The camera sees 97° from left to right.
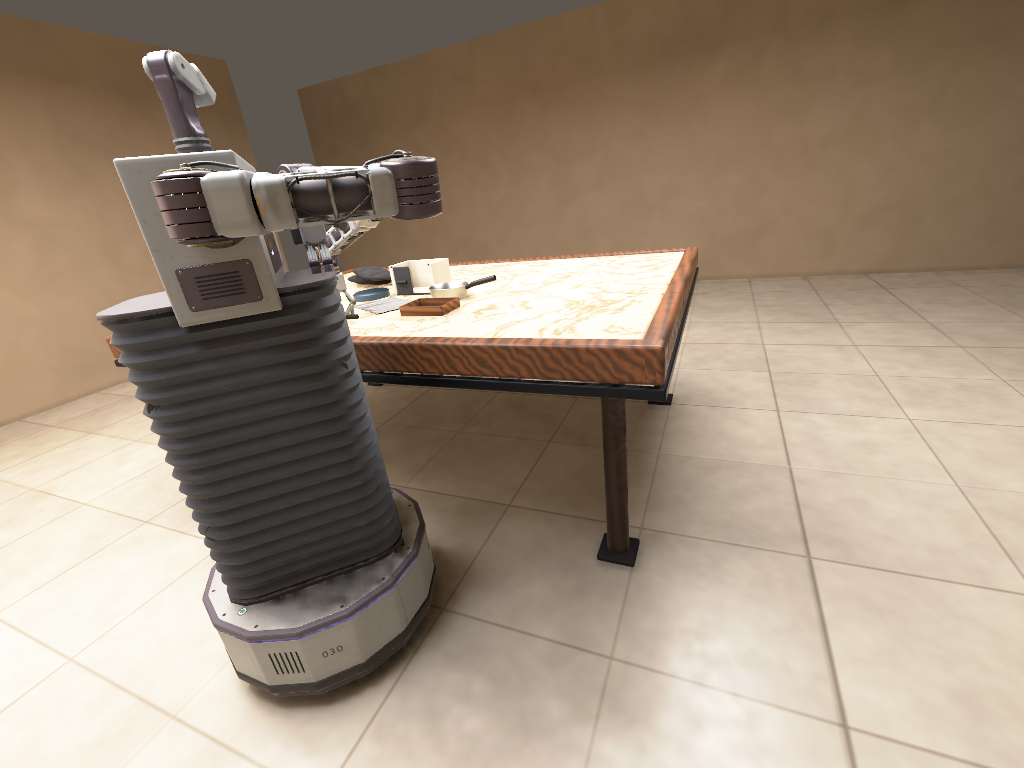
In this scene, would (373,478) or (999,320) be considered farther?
(999,320)

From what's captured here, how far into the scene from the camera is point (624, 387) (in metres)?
1.07

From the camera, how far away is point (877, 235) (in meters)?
4.27

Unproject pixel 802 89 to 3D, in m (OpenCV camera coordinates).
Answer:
(2.589, -2.625, 4.071)

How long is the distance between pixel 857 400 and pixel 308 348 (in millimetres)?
2453

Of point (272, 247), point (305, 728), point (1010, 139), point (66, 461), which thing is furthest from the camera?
point (1010, 139)

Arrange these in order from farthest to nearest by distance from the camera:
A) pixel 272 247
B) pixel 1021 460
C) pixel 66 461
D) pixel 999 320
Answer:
pixel 999 320, pixel 66 461, pixel 1021 460, pixel 272 247

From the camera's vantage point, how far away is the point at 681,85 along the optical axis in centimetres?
439.9

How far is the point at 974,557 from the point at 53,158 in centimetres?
576.0

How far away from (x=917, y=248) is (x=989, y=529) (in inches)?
156.45

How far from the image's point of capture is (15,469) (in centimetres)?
261.8

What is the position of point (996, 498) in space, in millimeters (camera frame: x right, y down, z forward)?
(1609, 380, 1517)

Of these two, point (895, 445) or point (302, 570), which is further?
point (895, 445)

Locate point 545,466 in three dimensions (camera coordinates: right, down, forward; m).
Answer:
(0.147, 0.363, 2.007)

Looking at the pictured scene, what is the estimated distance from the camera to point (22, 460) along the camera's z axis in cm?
272.2

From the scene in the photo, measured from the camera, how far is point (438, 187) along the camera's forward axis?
83.8 cm

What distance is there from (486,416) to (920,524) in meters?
1.82

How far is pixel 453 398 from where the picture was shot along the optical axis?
9.245 feet

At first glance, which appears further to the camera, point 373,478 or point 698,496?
point 698,496

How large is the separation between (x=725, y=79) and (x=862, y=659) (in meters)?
4.85

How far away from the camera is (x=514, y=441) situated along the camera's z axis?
2241 mm

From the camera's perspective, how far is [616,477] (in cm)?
134.6

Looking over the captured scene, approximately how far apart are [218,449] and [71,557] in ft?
4.87
